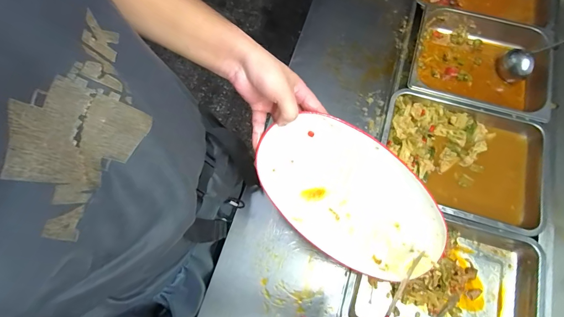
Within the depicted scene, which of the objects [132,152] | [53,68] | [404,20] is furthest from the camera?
[404,20]

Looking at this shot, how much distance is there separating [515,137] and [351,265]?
0.497m

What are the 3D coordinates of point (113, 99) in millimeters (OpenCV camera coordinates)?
(-136, -49, 268)

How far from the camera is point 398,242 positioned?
1.671ft

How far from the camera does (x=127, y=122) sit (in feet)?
0.944

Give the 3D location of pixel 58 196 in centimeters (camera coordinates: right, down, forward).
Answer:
(-15.8, 2.7, 24.1)

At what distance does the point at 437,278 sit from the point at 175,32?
58.1 centimetres

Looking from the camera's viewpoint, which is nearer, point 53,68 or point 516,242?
point 53,68

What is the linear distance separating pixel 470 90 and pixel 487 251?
0.379m

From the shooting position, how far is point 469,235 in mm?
622

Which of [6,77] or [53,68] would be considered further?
[53,68]

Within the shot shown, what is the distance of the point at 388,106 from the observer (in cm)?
69.1

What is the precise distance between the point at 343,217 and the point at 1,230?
38.9cm

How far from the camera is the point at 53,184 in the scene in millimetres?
236

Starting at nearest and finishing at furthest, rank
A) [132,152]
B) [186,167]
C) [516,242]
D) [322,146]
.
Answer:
[132,152], [186,167], [322,146], [516,242]

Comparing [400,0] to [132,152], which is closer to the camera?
[132,152]

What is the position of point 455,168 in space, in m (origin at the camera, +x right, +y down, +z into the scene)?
(0.379, 0.022, 0.660)

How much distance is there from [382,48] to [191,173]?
0.575 metres

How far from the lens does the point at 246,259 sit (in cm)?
62.0

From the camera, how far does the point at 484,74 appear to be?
0.741 meters

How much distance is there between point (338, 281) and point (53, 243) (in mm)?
472

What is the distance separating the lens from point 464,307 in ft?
1.928

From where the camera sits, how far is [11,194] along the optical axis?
0.701 ft
